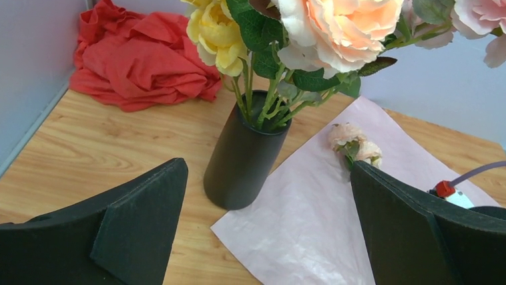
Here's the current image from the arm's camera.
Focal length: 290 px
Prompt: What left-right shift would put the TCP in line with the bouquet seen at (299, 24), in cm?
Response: Right 1.4 centimetres.

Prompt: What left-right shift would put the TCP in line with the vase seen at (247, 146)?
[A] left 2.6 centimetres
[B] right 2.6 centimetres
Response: A

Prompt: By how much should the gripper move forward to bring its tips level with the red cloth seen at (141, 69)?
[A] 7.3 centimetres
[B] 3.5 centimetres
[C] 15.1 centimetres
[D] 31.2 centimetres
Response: D

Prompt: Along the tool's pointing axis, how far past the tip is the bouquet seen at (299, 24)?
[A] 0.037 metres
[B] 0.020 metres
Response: A

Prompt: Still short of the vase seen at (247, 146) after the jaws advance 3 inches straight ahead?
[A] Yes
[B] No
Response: A

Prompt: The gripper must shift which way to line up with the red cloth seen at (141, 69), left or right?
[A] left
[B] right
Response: A

